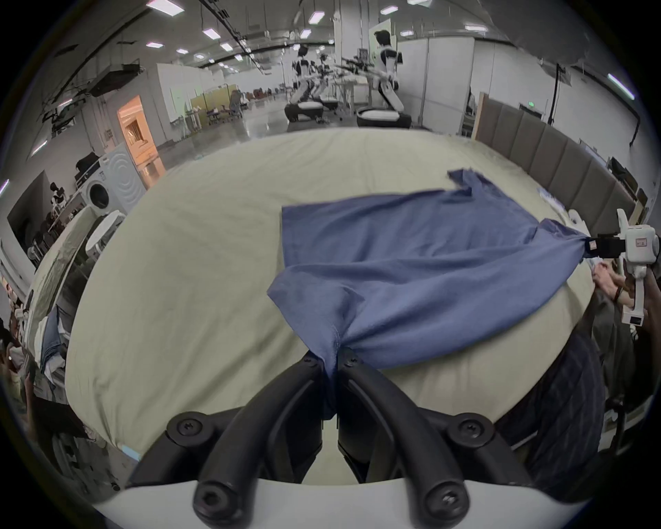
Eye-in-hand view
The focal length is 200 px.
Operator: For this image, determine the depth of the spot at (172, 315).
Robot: 9.2 inches
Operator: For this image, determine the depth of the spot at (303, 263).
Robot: 10.8 inches
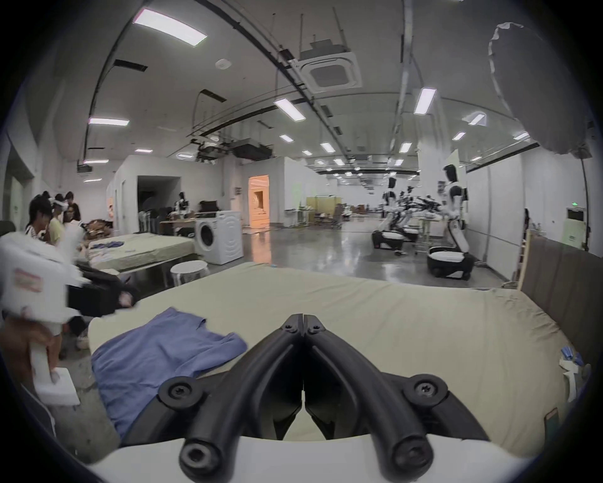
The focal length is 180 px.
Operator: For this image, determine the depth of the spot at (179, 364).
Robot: 13.2 inches
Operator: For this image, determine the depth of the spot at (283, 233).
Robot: 251.3 inches
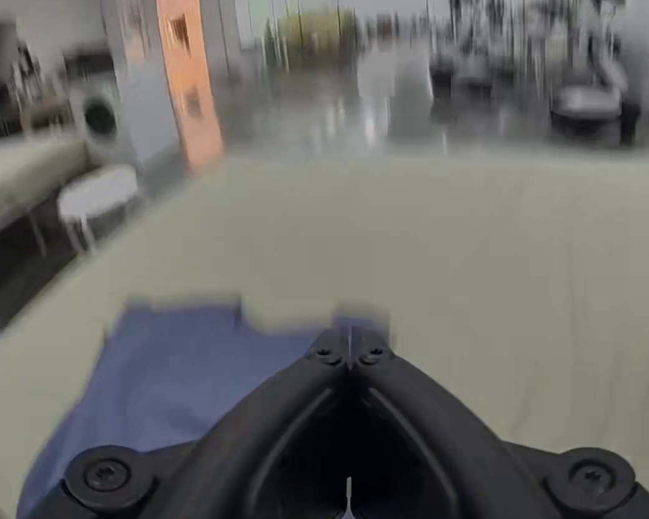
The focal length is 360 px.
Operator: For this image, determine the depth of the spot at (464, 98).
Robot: 133.7 inches
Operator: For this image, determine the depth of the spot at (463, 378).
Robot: 15.6 inches
